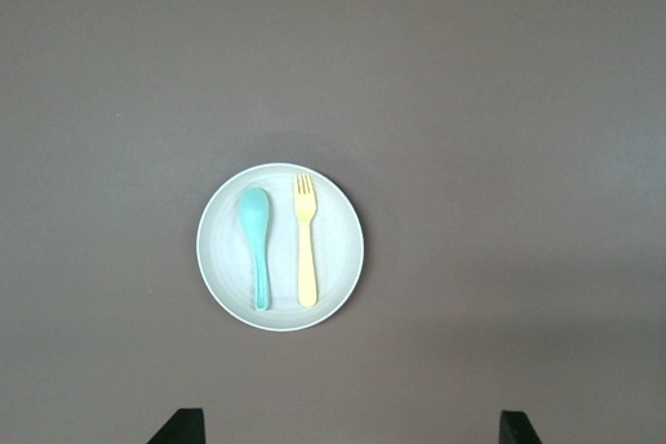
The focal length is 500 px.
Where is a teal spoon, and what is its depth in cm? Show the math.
Location: (254, 207)
Endpoints: (254, 187), (256, 309)
Size in pixels = √((256 − 254)² + (309 − 187)²) = 122 px
Physical size ≈ 14.5 cm
Distance from the camera = focal length × physical size / size in pixels = 500 × 14.5 / 122 = 59.4 cm
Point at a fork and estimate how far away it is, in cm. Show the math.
Location: (303, 187)
Endpoints: (304, 174), (306, 306)
Size in pixels = √((306 − 304)² + (306 − 174)²) = 132 px
Physical size ≈ 15.7 cm
Distance from the camera = focal length × physical size / size in pixels = 500 × 15.7 / 132 = 59.5 cm
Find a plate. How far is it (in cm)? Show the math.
Location: (222, 249)
Endpoints: (280, 163), (280, 331)
Size in pixels = 331 − 163 = 168 px
Physical size ≈ 20.0 cm
Distance from the camera = focal length × physical size / size in pixels = 500 × 20.0 / 168 = 59.5 cm
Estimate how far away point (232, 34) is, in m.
0.589
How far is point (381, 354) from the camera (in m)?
0.612
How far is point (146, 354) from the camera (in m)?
0.618
